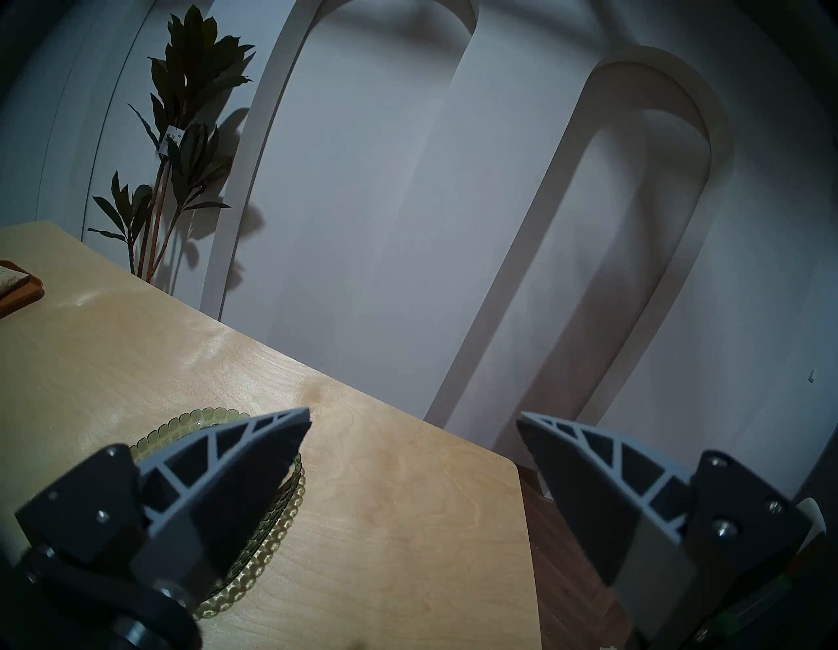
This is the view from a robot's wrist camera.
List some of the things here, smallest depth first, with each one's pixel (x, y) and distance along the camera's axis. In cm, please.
green glass plate: [259, 550]; 24.4 cm
green leafy plant: [197, 66]; 102.3 cm

